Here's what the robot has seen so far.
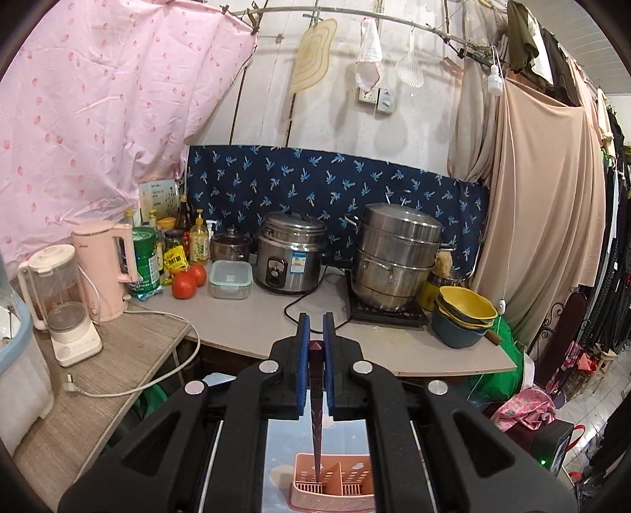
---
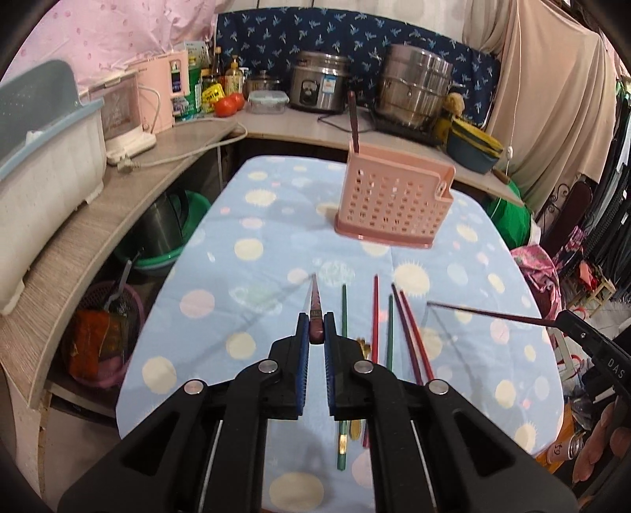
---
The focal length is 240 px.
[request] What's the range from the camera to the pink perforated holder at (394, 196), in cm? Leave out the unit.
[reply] 35.0
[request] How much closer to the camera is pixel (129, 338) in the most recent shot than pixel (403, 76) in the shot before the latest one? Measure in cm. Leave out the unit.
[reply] 34.5
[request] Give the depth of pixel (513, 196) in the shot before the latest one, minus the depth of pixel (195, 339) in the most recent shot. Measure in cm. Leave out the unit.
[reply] 53.3
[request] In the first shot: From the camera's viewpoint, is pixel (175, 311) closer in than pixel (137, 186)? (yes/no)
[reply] yes
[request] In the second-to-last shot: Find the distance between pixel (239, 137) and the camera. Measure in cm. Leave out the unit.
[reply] 104.6
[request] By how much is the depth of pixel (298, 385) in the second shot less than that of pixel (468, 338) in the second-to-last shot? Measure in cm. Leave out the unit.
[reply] 57.1
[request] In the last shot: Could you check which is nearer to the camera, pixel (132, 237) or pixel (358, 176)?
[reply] pixel (358, 176)
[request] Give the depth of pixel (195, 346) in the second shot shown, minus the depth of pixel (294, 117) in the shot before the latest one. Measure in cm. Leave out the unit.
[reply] -76.6
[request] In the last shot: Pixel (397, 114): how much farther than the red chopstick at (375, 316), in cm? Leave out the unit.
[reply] 44.3
